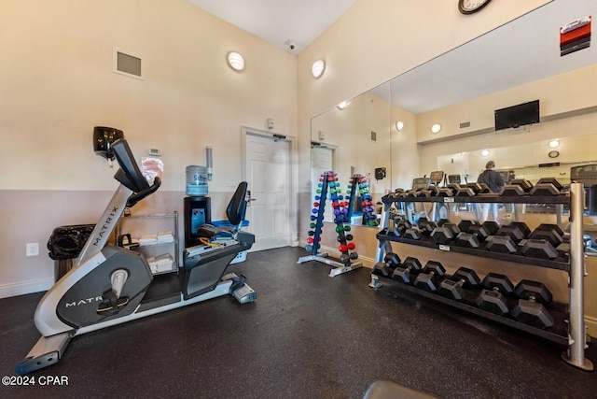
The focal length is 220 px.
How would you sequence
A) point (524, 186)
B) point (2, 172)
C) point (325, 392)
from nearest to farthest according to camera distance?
point (325, 392), point (524, 186), point (2, 172)

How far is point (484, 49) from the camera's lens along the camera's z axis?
2064 millimetres

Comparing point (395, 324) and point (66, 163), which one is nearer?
point (395, 324)

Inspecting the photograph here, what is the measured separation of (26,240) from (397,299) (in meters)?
3.90

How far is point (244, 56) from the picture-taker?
3.75 metres

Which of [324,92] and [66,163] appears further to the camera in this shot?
[324,92]

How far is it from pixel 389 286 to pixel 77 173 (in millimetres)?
3778

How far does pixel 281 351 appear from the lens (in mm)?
1433

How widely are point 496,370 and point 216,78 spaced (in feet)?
14.5

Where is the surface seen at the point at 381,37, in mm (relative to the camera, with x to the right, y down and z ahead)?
(1098, -2122, 2865)

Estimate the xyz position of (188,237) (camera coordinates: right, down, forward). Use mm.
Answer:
(-1484, 518, 2949)

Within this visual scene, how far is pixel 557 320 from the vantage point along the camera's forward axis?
1455mm

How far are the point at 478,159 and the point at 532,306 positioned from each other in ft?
4.33

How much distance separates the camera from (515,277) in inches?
73.6

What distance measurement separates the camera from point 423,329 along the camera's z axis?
167cm

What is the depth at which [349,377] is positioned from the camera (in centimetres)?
122

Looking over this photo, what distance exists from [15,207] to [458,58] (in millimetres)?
4832

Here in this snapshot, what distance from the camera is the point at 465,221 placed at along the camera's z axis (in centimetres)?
200

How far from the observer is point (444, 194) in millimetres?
1892

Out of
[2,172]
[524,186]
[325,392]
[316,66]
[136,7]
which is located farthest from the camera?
[316,66]

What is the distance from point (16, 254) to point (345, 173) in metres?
4.09

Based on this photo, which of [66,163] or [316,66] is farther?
[316,66]

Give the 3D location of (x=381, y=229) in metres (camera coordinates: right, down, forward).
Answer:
(0.92, 0.33, 2.44)
